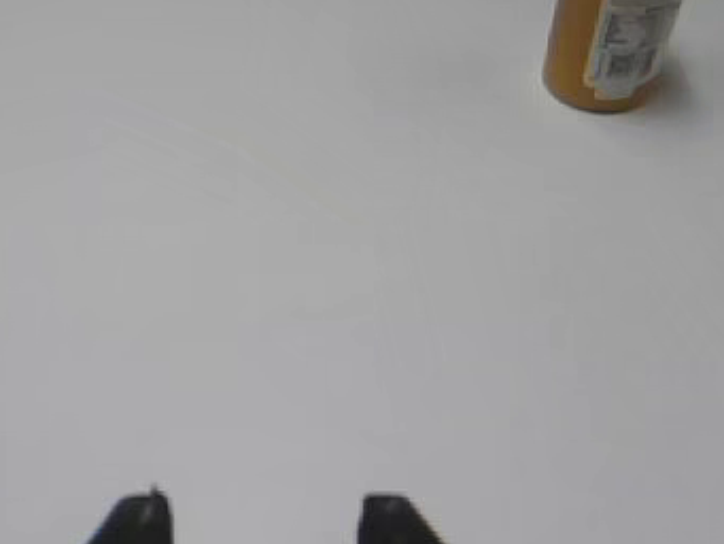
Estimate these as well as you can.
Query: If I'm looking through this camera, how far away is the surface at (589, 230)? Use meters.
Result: 0.48 meters
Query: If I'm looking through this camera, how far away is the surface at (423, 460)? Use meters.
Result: 0.40 meters
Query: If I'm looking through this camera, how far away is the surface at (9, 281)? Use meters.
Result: 0.46 meters
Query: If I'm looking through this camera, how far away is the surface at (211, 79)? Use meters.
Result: 0.55 meters
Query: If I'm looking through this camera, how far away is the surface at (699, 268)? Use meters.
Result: 0.46 meters
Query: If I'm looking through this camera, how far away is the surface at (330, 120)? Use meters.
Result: 0.53 meters
